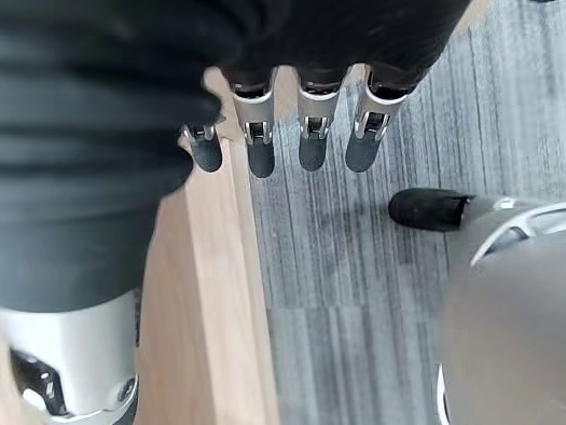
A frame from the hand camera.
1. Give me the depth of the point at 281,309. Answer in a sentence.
The point at 281,309 appears at a camera distance of 68.2 cm.
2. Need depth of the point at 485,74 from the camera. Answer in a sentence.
The range from the camera to the point at 485,74 is 57.2 cm.
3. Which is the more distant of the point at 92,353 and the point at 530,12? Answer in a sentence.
Of the point at 92,353 and the point at 530,12, the more distant from the viewpoint is the point at 530,12.
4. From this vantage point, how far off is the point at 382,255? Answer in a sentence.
From the viewpoint of this photo, the point at 382,255 is 61.8 cm away.
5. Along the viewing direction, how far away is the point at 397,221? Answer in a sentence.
The distance between the lens and the point at 397,221 is 60.5 cm.
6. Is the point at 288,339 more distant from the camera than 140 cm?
No
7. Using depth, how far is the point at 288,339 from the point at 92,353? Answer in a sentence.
Taking depth into account, the point at 288,339 and the point at 92,353 are 66.6 cm apart.
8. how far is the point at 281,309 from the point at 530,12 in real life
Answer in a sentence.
Measured point to point, the point at 530,12 and the point at 281,309 are 61.0 cm apart.
